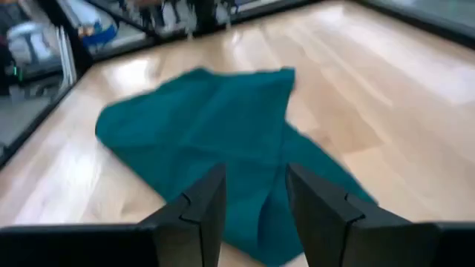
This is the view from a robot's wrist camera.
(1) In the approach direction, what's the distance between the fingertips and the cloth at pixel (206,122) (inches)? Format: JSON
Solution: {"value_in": 9.1}
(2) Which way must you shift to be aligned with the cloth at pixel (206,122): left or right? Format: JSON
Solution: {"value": "left"}
